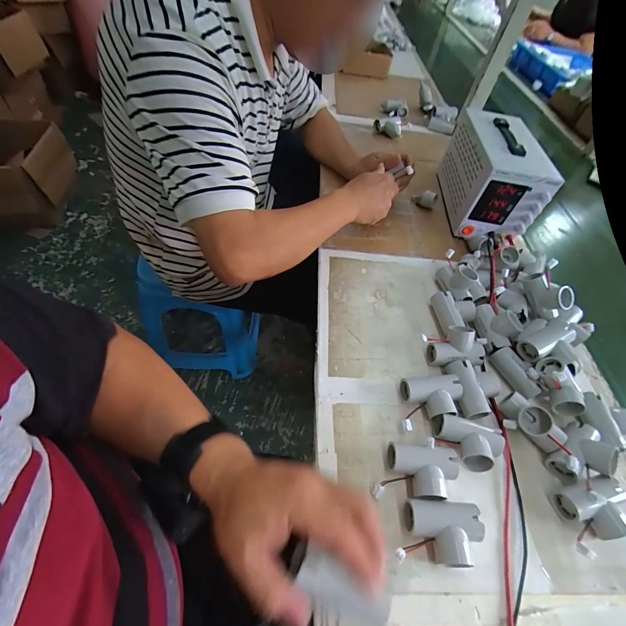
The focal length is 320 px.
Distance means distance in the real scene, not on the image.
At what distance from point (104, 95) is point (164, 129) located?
0.189m

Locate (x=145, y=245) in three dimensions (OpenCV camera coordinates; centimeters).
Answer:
(-37.2, -15.0, 70.6)

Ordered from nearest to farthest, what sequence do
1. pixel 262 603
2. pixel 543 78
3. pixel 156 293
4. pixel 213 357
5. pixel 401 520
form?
pixel 262 603
pixel 401 520
pixel 156 293
pixel 213 357
pixel 543 78

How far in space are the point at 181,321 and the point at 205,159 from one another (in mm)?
1028

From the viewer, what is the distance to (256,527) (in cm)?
23.3

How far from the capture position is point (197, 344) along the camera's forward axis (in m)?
1.273

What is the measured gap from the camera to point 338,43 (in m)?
0.605

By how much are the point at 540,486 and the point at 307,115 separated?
0.841 meters

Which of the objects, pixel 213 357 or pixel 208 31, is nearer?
pixel 208 31

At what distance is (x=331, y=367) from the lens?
44.7 cm

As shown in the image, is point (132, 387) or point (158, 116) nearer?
point (132, 387)

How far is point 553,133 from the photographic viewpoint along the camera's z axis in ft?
4.195

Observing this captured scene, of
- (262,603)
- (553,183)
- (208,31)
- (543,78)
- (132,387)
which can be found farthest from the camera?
(543,78)

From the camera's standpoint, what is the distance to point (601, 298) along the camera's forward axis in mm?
915

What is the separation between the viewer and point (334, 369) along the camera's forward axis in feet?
1.464

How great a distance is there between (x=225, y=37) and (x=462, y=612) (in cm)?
71.2

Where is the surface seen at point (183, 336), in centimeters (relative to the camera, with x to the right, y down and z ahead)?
(-53.1, 9.5, 130.0)

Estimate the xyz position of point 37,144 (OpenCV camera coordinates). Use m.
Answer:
(-1.342, -0.822, 1.550)

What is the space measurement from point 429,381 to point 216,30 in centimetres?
53.1

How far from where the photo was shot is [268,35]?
52.3 cm

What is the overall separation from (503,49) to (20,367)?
113.6 centimetres

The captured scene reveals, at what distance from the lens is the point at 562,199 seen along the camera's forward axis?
1.103m

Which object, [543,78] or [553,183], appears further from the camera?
[543,78]
